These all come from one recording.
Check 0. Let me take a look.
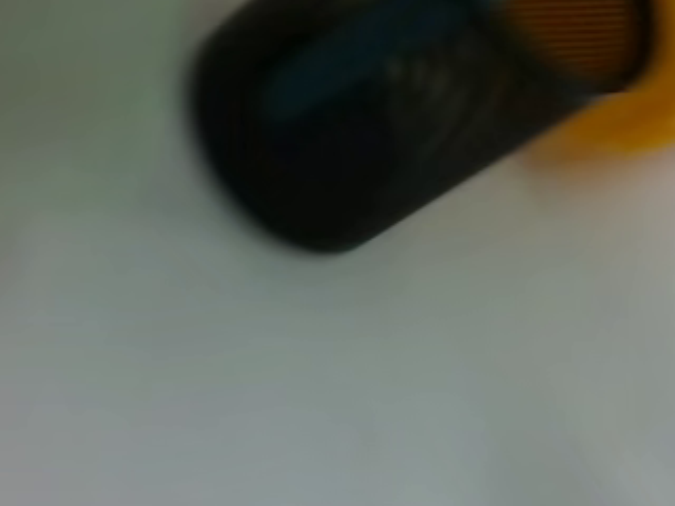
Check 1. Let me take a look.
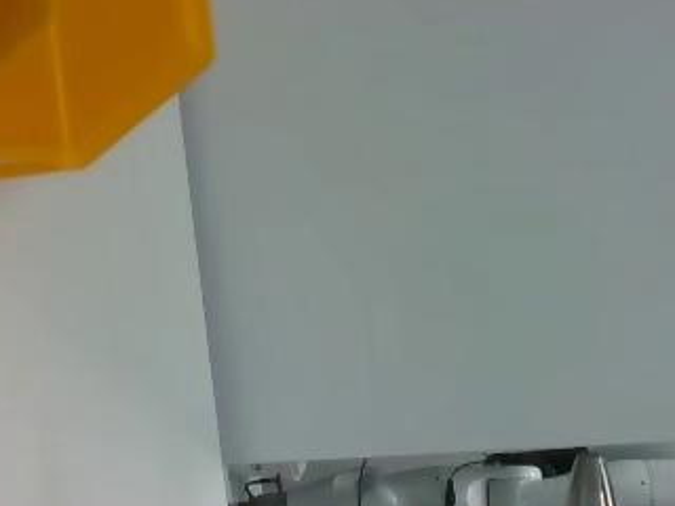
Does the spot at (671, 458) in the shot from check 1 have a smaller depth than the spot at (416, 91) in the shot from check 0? no
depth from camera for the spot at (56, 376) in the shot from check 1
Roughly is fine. about 0.59 m
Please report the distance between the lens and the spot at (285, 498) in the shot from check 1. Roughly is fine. about 1.91 m
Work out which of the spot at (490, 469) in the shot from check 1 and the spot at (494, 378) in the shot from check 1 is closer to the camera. the spot at (494, 378) in the shot from check 1
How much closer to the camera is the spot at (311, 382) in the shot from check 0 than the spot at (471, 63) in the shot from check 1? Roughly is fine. 0.41 m
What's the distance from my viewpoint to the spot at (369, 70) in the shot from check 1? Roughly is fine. about 0.78 m
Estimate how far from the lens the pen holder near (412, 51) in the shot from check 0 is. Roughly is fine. about 0.33 m
